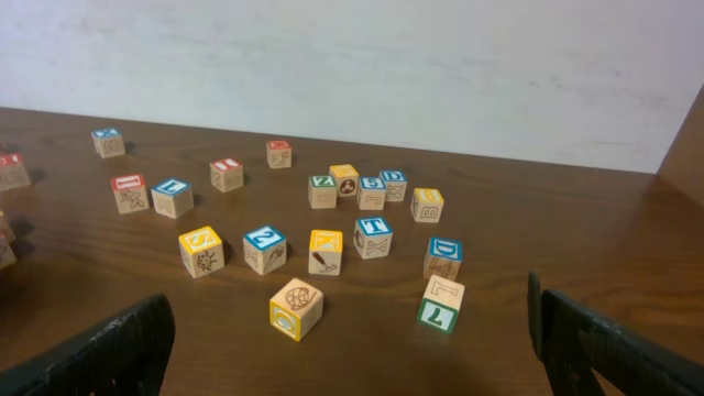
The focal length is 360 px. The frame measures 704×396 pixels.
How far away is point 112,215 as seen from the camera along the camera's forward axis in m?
0.39

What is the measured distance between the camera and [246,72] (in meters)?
0.56

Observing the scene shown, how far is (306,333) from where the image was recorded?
282 millimetres

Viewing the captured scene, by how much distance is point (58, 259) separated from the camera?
32.3 cm

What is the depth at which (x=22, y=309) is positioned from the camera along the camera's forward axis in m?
0.28

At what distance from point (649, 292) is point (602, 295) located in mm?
59

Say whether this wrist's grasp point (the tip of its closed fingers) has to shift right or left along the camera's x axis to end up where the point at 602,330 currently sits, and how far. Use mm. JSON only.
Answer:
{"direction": "right", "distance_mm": 52}

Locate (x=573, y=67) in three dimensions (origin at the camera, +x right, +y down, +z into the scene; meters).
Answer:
(0.349, -0.200, 0.549)

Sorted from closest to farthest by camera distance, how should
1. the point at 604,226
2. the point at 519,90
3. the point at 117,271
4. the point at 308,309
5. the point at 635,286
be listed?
the point at 308,309, the point at 117,271, the point at 635,286, the point at 604,226, the point at 519,90

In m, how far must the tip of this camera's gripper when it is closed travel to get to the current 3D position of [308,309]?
0.18

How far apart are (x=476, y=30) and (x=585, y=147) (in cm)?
29.0

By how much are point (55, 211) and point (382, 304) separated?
1.175 ft

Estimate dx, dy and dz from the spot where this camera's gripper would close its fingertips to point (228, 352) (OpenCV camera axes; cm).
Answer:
(-8.9, 8.1, 16.8)

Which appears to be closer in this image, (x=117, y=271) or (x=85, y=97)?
(x=117, y=271)

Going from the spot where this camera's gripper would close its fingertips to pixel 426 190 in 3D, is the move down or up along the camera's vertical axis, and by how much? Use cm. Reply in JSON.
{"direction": "up", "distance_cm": 4.2}

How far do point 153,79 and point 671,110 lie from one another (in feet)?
2.77

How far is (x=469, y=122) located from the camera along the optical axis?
0.60 meters

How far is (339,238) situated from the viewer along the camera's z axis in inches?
13.38

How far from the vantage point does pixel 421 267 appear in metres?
0.36

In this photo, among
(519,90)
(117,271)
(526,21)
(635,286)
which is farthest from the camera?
(519,90)

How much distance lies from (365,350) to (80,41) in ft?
2.02

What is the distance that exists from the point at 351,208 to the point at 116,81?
0.45 metres

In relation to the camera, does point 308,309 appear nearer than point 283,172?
Yes

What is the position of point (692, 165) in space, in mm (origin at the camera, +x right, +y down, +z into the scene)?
(562, -51, 579)

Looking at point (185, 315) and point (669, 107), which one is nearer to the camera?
point (185, 315)

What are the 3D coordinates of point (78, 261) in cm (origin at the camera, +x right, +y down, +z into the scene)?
(-24.7, 5.9, 32.3)

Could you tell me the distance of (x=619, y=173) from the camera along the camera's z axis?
0.63 metres
